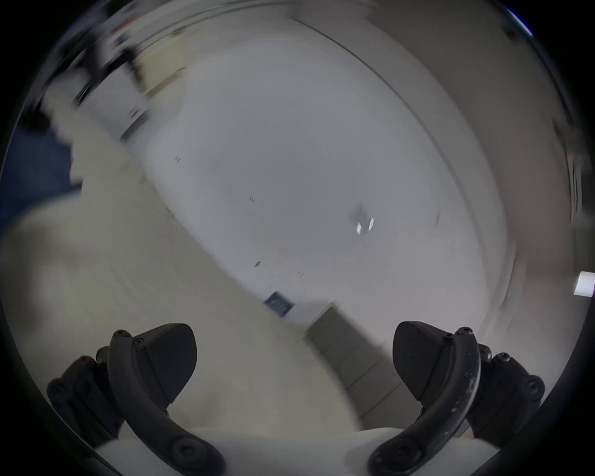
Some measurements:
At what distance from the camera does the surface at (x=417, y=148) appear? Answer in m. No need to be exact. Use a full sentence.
Relative to the camera, the surface at (x=417, y=148) sits at a depth of 1.5 meters.
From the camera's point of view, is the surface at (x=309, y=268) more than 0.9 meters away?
Yes.
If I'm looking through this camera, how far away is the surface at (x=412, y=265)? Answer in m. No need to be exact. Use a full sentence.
From the viewpoint of this photo, the surface at (x=412, y=265) is 1.5 meters away.
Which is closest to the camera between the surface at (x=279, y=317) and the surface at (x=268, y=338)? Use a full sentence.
Looking at the surface at (x=279, y=317) and the surface at (x=268, y=338), what sits nearer the lens is the surface at (x=268, y=338).
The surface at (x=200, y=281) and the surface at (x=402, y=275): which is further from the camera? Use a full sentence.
Depth comparison of the surface at (x=200, y=281) and the surface at (x=402, y=275): the farther is the surface at (x=402, y=275).
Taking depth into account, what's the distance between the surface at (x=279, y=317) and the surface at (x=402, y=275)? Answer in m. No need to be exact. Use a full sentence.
The 3D distance between the surface at (x=279, y=317) and the surface at (x=402, y=275) comes to 1.2 meters.
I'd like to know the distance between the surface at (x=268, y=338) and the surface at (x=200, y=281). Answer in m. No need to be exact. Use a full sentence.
The surface at (x=200, y=281) lies at a distance from the surface at (x=268, y=338) of about 0.4 meters.
